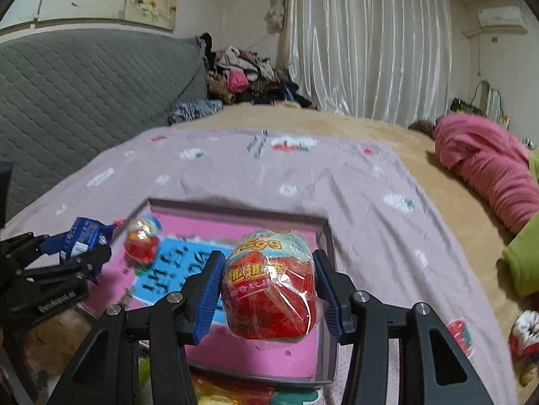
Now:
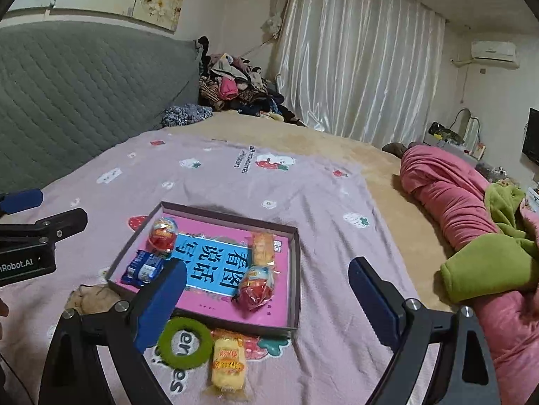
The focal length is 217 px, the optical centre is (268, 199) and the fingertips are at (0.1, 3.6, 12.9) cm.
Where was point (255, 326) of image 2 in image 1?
[266, 380]
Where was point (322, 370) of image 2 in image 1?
out of view
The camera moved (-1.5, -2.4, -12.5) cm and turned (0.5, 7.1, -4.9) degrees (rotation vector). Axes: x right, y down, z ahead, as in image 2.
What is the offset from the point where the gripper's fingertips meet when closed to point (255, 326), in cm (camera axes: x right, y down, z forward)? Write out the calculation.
Match in image 1: (266, 380)
Lens distortion: too large to triangulate
Depth by eye ≈ 25.1 cm
Right of the camera ≈ -1.7 cm
Down from the camera ≈ 16.8 cm
From the fingertips = (right, down, depth) - fingertips = (-1.7, 16.8, 25.1) - (0.1, 3.6, 12.9) = (-1.8, 13.2, 12.2) cm
Between the fingers? no
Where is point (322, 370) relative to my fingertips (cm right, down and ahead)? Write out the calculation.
Match in image 1: out of view, so can't triangulate
Depth by eye ≈ 21.3 cm
Right of the camera ≈ 7.1 cm
Down from the camera ≈ 22.6 cm
From the fingertips = (right, down, depth) - fingertips = (7.1, 22.6, 21.3) - (0.1, 3.6, 12.9) = (7.0, 19.0, 8.4) cm
Between the fingers? no
